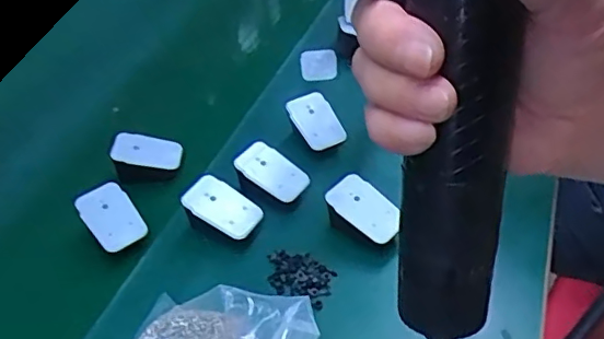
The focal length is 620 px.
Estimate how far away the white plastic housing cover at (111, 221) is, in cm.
59.3
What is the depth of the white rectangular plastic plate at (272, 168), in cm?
61.5
